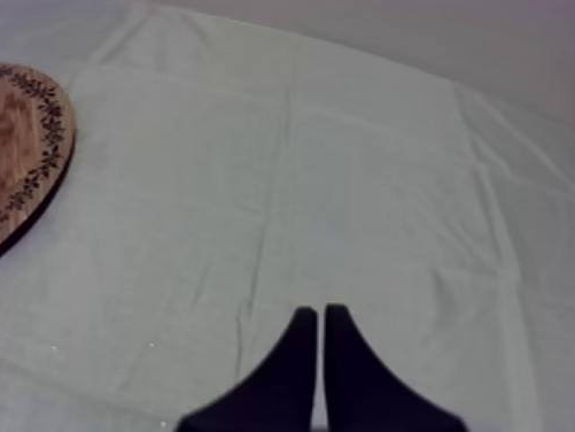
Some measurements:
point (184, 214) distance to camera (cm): 34.6
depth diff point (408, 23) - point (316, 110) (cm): 8.1
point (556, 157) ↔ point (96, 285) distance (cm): 56.6
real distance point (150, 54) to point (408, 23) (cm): 34.2
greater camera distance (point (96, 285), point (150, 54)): point (150, 54)
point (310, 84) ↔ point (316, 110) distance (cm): 5.4
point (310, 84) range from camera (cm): 51.1
